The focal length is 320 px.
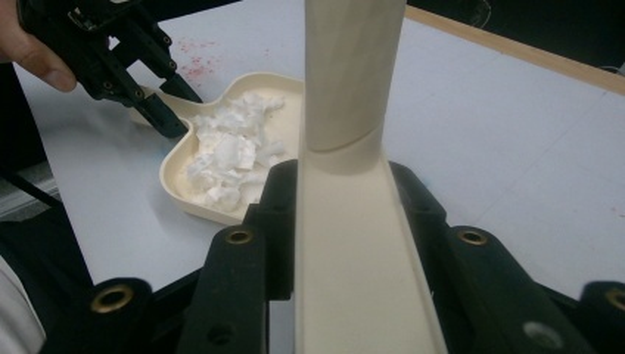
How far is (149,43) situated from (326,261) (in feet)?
0.90

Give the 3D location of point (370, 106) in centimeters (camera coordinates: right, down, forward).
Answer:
(1.6, -1.9, 8.6)

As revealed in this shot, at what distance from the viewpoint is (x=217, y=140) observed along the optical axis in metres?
0.27

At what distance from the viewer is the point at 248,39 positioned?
1.451 feet

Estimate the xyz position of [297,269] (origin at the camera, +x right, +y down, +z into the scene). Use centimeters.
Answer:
(-0.3, 2.0, 7.1)

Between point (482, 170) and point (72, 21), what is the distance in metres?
0.32

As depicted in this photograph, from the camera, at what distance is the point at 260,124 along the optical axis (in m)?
0.28

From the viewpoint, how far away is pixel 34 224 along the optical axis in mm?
288

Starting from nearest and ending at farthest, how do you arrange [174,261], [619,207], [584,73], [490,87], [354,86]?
[354,86]
[174,261]
[619,207]
[490,87]
[584,73]

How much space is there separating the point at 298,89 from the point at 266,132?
63 millimetres

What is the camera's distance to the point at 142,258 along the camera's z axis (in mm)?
211

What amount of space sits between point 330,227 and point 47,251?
0.972ft

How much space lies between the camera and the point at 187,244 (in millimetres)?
219

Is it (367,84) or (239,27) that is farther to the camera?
(239,27)

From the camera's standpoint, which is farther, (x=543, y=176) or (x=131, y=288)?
(x=543, y=176)

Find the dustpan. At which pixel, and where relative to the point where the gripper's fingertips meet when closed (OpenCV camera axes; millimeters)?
(288, 92), offset (-32, -91, 206)

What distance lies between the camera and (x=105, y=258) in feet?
0.69

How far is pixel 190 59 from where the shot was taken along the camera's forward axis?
0.40 m
